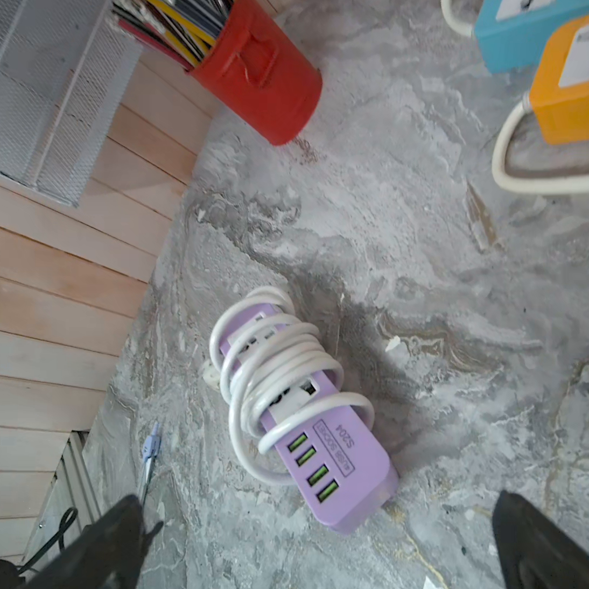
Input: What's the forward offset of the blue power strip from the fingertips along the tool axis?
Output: 20.2 cm.
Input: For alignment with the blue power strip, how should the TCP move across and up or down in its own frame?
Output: Right by 11.2 cm, up by 12.7 cm.
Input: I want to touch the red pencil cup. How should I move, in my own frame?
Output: Left by 6.8 cm, up by 12.3 cm, forward by 34.3 cm.
